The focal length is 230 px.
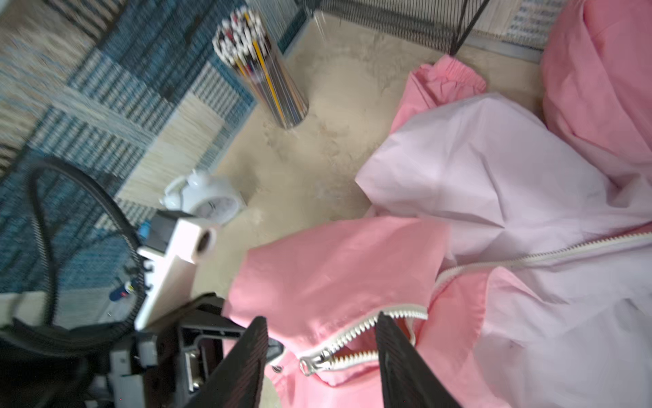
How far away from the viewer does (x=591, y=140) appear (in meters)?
0.27

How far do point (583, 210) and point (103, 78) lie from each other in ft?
2.25

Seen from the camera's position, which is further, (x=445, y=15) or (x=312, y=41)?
(x=312, y=41)

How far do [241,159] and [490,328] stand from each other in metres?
0.52

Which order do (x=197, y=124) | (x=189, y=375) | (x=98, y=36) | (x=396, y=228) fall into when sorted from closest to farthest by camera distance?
(x=189, y=375), (x=396, y=228), (x=98, y=36), (x=197, y=124)

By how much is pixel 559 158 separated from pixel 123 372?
0.44 m

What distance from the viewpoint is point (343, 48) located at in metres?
0.50

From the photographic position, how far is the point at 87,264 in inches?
19.33

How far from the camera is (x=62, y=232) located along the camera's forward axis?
0.43 meters

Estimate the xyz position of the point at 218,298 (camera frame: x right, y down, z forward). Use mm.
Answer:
(-108, 94, 239)

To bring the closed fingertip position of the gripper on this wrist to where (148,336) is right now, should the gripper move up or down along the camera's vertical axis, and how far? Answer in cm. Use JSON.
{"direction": "down", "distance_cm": 3.6}

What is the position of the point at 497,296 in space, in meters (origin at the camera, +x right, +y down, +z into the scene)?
(0.227, 0.114, 0.296)

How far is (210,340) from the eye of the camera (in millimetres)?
186

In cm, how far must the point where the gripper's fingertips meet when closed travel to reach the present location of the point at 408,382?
3.9

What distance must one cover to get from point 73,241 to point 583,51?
0.84 m

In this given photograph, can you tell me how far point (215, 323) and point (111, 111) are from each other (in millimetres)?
428

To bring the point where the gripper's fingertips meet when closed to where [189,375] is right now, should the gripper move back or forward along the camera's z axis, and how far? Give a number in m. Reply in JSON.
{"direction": "forward", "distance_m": 0.076}

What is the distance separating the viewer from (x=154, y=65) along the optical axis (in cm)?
41.5

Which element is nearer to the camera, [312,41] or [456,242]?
[456,242]

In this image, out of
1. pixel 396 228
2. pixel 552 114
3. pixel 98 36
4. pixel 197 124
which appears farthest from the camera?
pixel 197 124

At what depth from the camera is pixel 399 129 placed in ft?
1.20

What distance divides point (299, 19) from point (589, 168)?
2.028 ft

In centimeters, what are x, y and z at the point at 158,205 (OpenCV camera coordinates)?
(-39.3, 0.8, 55.1)

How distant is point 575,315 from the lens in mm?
258

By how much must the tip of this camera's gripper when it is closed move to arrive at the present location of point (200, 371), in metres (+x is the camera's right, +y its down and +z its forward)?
(-0.094, 0.073, 0.085)

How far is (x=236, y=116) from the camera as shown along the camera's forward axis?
595mm
